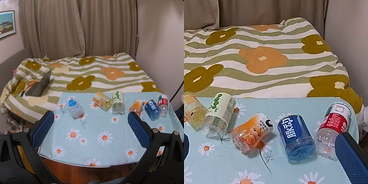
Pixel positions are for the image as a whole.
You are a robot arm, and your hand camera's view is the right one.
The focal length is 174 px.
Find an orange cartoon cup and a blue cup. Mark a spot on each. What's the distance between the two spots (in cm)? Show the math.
Orange cartoon cup: at (253, 131), depth: about 36.3 cm
Blue cup: at (296, 136), depth: about 33.7 cm
Difference across the image: about 8.7 cm
Depth difference = 36.3 - 33.7 = 2.6 cm
Total distance = sqrt(difference across the image^2 + depth difference^2) = sqrt(8.7^2 + 2.6^2) = 9.1 cm
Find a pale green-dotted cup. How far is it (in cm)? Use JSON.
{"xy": [220, 115], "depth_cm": 39.8}
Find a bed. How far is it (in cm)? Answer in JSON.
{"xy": [232, 64], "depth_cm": 94.9}
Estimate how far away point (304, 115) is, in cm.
45.8
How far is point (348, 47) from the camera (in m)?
1.075
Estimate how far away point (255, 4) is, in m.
1.489
